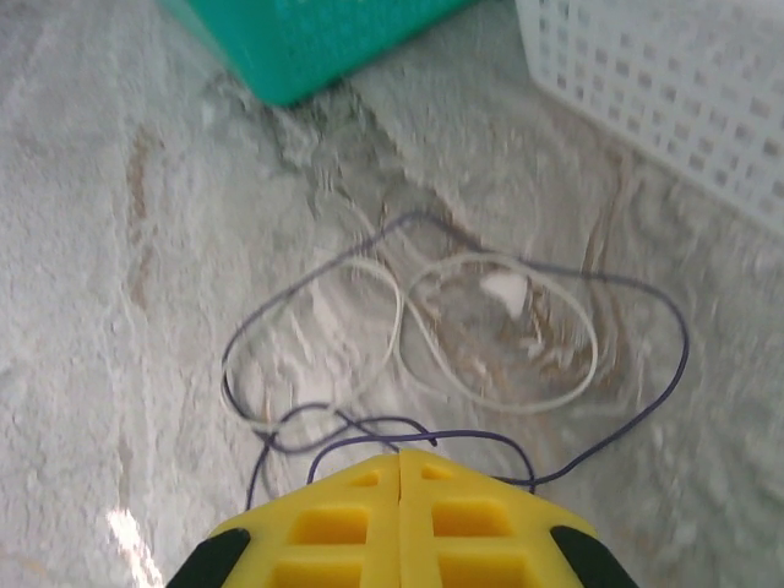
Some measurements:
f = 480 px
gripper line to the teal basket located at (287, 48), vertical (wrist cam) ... 0.08 metres up
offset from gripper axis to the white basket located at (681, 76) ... 0.10 metres to the right, then 0.07 metres up
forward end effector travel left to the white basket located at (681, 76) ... 0.12 metres
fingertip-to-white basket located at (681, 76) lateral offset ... 0.10 metres to the right
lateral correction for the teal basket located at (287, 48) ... Left
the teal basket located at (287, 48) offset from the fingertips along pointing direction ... 0.19 metres
